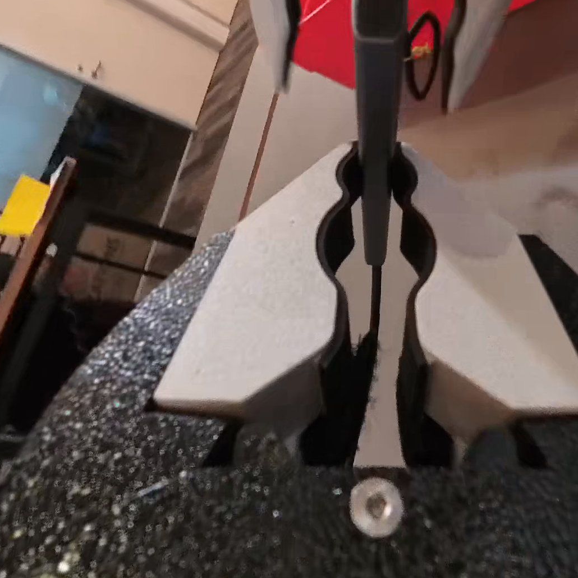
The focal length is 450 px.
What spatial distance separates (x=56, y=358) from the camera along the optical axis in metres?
1.811

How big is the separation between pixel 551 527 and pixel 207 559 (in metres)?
0.036

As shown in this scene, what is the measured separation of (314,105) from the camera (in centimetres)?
53.1

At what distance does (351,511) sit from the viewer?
0.184 ft

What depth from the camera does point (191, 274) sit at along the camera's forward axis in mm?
91

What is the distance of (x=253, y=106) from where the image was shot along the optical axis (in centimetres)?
73.3

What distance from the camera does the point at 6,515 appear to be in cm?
6.6

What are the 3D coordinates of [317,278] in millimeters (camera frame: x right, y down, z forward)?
(6, -3, 86)

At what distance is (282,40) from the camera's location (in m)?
0.133

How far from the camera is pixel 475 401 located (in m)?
0.067

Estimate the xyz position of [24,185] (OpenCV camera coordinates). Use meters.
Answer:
(-0.983, -0.430, 1.890)

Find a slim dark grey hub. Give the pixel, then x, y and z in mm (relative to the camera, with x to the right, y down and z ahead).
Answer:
(378, 26), at (15, -45, 68)
